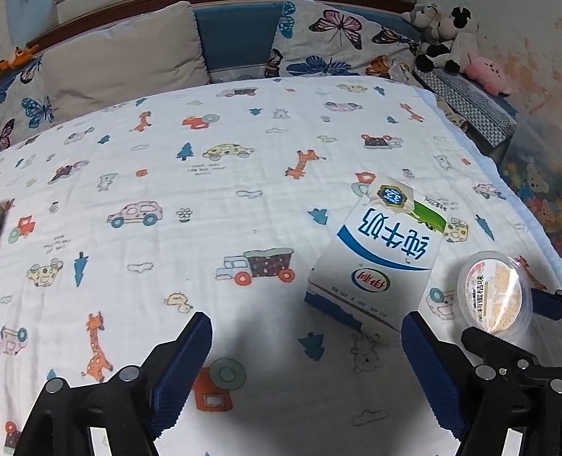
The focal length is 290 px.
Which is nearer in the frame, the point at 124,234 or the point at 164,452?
the point at 164,452

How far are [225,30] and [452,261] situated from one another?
1.086 meters

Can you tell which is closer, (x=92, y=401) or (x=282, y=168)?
(x=92, y=401)

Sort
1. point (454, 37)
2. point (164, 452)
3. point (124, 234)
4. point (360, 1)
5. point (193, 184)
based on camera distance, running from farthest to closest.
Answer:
point (360, 1), point (454, 37), point (193, 184), point (124, 234), point (164, 452)

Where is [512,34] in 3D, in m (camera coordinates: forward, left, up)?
(0.679, -0.908, 0.813)

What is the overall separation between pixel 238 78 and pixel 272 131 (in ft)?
2.803

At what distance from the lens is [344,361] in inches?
6.37

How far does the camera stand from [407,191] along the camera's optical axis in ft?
0.655

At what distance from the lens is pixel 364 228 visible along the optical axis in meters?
0.175

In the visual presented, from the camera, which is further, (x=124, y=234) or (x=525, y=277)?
(x=124, y=234)

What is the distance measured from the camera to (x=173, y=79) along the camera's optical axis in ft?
2.731

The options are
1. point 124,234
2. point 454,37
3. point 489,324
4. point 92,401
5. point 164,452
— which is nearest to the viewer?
point 92,401

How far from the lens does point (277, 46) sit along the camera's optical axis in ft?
3.012

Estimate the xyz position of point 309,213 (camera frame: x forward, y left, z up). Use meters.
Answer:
(0.237, -0.023, 0.012)

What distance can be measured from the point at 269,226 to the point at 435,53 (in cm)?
124.4

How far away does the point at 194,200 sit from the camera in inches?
9.55

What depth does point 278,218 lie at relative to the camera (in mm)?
233

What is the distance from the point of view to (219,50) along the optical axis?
36.62 inches

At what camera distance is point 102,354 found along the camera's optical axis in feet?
0.514

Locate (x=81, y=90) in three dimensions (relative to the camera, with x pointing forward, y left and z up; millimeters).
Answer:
(729, 689, 470)

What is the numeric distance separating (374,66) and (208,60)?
2.060 ft

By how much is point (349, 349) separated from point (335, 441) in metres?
0.060

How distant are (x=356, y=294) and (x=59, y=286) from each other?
9.07 inches
